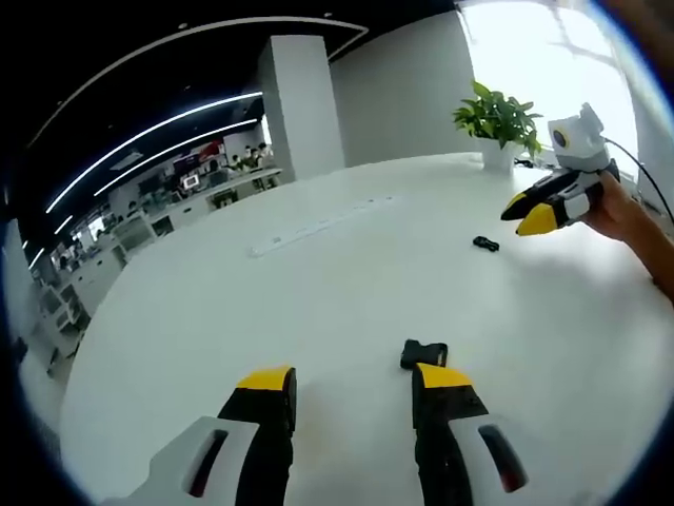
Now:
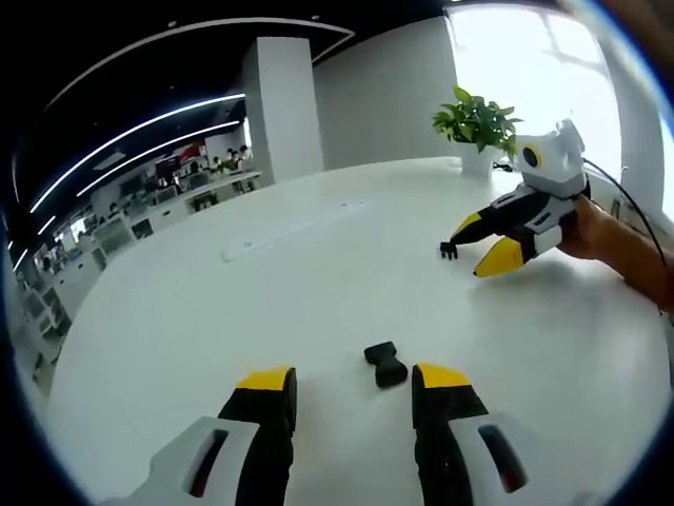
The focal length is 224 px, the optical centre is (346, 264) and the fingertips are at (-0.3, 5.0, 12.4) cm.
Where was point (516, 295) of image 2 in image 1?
[546, 290]
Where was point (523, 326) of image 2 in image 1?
[553, 320]
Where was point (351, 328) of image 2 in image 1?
[376, 326]
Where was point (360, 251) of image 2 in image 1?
[392, 246]
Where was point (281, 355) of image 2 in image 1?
[299, 354]
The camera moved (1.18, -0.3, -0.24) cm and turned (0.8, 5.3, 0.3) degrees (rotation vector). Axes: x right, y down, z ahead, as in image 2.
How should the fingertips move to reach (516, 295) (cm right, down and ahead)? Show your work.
Match in image 1: (546, 290)
Lens distortion: too large to triangulate
Estimated depth ≈ 16.3 cm
Right of the camera ≈ 15.9 cm
Down from the camera ≈ 2.9 cm
Offset = (right, down, depth) − fingertips = (15.9, 2.9, 16.3) − (-0.3, 5.0, 12.4) = (16.2, -2.1, 3.9) cm
Between the fingers? no
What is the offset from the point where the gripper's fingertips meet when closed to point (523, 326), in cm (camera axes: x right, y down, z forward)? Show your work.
Match in image 1: (553, 320)
Lens distortion: too large to triangulate
Estimated depth ≈ 13.2 cm
Right of the camera ≈ 14.2 cm
Down from the camera ≈ 4.9 cm
Offset = (right, down, depth) − fingertips = (14.2, 4.9, 13.2) − (-0.3, 5.0, 12.4) = (14.5, -0.1, 0.8) cm
Between the fingers? no
